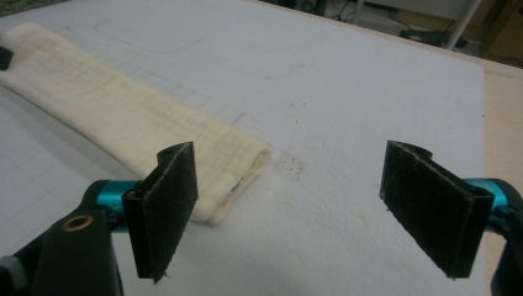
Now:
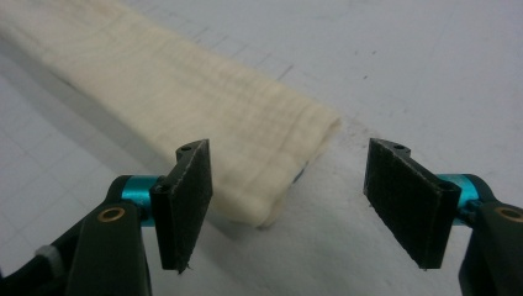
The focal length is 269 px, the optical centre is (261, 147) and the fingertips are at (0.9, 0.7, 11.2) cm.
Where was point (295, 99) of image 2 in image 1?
[237, 136]
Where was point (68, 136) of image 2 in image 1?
[67, 166]
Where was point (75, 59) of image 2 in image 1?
[78, 108]
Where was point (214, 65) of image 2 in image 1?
[182, 113]
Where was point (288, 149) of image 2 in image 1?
[229, 170]
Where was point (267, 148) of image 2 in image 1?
[215, 169]
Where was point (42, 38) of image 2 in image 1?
[53, 94]
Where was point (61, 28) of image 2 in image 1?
[67, 86]
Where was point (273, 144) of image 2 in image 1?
[219, 167]
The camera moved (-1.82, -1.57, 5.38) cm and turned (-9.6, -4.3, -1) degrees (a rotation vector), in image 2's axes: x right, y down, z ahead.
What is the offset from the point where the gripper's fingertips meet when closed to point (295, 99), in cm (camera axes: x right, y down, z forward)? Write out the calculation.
Same point in image 1: (237, 136)
Lens distortion: small
With the camera's turn undone = (237, 136) rotated by (9.6, 4.3, 1) degrees = (258, 90)
Parallax in x = 258 - 295 = -37 px
Pixels from centre = 258 - 261 = -3 px
Depth = (focal length * move right - pixels from centre * move ahead) / parallax = (269 * (-1.82) - (-3) * 5.38) / (-37) = (-489.58 - (-16.14)) / (-37) = -473.44 / (-37) = 12.8 cm
Right of the camera = (x - centre x) * depth / focal length = (295 - 261) * 12.8 / 269 = 1.6 cm
Down from the camera = (y - centre y) * depth / focal length = (99 - 147) * 12.8 / 269 = -2.3 cm
Offset = (right, down, depth) - fingertips = (1.6, -2.3, 12.8) - (0.9, 0.7, 11.2) = (0.7, -3.0, 1.6) cm
Between the fingers? no
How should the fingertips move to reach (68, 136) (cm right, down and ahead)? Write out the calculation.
Same point in image 1: (67, 166)
Lens distortion: small
With the camera's turn undone = (67, 166) rotated by (9.6, 4.3, 1) degrees = (96, 118)
Parallax in x = 96 - 68 = 28 px
Pixels from centre = 96 - 261 = -165 px
Depth = (focal length * move right - pixels from centre * move ahead) / parallax = (269 * (-1.82) - (-165) * 5.38) / 28 = (-489.58 - (-887.7)) / 28 = 398.12 / 28 = 14.2 cm
Right of the camera = (x - centre x) * depth / focal length = (68 - 261) * 14.2 / 269 = -10.2 cm
Down from the camera = (y - centre y) * depth / focal length = (136 - 147) * 14.2 / 269 = -0.6 cm
Offset = (right, down, depth) - fingertips = (-10.2, -0.6, 14.2) - (0.9, 0.7, 11.2) = (-11.1, -1.3, 3.0) cm
Between the fingers? no
